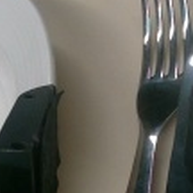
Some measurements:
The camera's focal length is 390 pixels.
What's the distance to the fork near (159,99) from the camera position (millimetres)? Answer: Depth: 156 millimetres.
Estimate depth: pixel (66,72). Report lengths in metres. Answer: 0.200 metres from the camera.
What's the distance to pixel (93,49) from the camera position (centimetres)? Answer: About 19.5 centimetres.
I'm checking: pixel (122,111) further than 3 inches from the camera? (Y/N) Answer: Y
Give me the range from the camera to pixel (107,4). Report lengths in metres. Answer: Estimated at 0.202 metres.
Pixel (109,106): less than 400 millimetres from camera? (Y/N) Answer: Y
